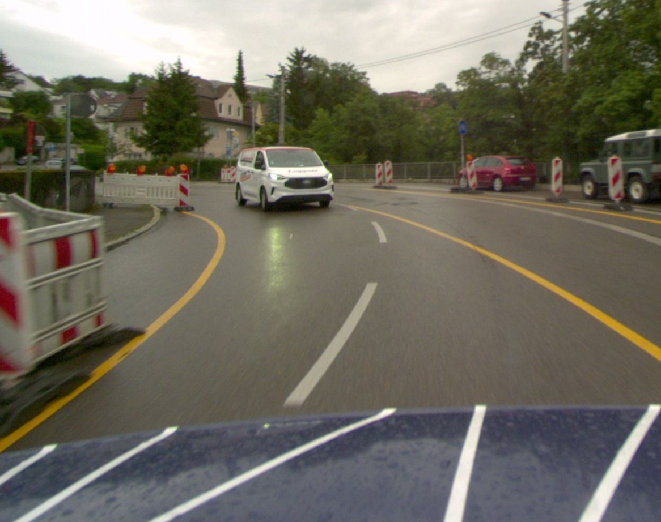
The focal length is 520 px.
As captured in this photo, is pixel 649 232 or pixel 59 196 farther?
pixel 59 196

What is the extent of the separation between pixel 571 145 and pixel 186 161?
41.0 m

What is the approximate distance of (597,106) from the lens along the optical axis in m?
18.0

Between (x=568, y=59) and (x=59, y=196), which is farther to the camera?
(x=568, y=59)

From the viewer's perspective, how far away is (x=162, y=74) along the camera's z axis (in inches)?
2257

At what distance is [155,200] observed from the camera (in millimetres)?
18486

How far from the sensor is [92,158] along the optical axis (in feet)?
241

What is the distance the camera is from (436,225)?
11.7 m

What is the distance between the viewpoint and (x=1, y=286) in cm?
399

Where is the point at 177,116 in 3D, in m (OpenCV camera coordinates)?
(-15.16, -14.95, 57.82)

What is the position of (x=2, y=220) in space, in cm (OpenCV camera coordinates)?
(-441, -70, 894)

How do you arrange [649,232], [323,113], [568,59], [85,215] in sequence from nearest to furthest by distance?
[649,232], [85,215], [568,59], [323,113]

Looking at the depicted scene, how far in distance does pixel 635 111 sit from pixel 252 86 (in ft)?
231

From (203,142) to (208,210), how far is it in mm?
43059

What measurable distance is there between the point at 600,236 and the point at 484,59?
64.6ft

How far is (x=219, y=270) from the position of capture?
894cm

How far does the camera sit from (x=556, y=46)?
82.5ft

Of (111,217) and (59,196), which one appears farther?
(111,217)

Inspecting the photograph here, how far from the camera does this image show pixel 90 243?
5361mm

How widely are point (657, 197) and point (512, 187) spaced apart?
801 cm

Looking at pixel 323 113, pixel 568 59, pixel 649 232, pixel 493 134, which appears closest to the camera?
pixel 649 232

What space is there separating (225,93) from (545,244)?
206 ft

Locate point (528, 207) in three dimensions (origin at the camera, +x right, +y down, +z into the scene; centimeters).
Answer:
(572, -139, 1440)
